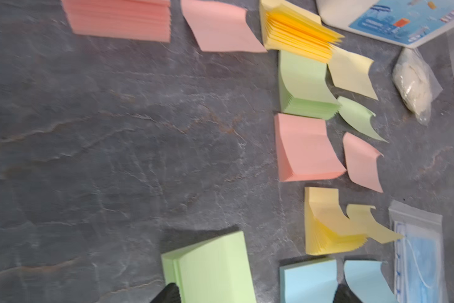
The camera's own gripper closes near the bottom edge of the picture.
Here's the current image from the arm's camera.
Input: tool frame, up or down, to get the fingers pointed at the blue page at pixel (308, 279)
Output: Move down.
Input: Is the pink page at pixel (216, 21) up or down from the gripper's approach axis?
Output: Move the gripper up.
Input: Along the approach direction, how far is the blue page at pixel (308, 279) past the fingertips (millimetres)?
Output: Approx. 96 mm.
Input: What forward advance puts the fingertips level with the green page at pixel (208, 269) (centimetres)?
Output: 6.4 cm or so.
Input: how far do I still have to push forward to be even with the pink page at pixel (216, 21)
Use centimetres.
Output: The pink page at pixel (216, 21): 21.4 cm.
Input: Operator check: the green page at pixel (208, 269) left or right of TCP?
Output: Pretty sure it's left.
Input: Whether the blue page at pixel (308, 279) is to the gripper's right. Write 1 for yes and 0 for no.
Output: 1
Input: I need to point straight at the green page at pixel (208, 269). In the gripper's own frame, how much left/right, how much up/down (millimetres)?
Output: Shift 39 mm left and 59 mm down.
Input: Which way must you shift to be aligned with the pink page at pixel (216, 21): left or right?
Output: It's left for the pink page at pixel (216, 21).
